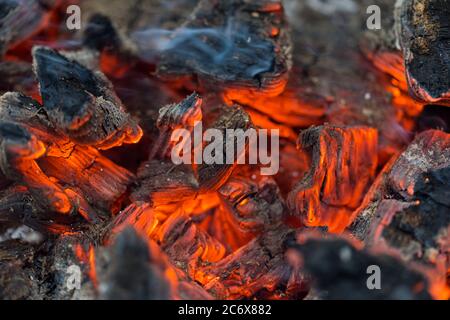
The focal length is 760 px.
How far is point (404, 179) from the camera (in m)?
0.39
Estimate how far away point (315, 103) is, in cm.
47.2
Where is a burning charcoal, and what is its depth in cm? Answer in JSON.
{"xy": [353, 272], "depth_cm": 32.1}
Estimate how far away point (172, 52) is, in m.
0.46
